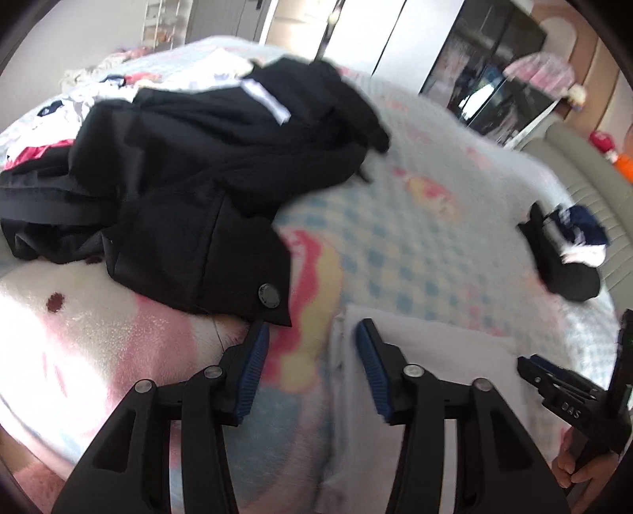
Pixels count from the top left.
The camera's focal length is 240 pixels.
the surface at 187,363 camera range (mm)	77
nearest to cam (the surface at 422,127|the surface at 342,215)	surface at 342,215
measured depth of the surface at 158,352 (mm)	74
